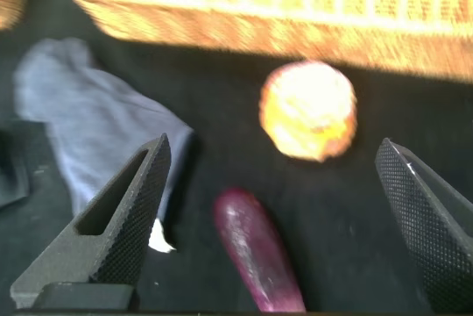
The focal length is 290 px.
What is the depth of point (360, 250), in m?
0.24
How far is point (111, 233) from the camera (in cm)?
7.6
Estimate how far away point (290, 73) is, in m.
0.21
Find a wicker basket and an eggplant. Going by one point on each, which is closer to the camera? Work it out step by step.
Wicker basket: pixel (457, 39), depth ≈ 19.0 cm
Eggplant: pixel (252, 244), depth ≈ 21.4 cm
Compare the depths: 19.0 < 21.4
Answer: wicker basket
